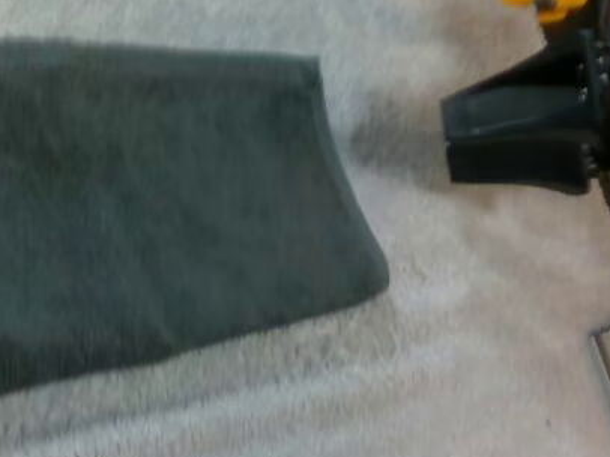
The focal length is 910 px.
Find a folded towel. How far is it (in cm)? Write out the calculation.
Location: (48, 217)
Edge pixels: (21, 39), (87, 371)
Size in pixels = √((87 - 21)² + (371 - 39)²) = 338 px
Actual size ≈ 14.3 cm
Depth = focal length × actual size / size in pixels = 910 × 14.3 / 338 = 38.5 cm
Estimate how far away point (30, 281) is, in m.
0.36
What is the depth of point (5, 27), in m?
0.38
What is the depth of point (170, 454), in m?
0.39
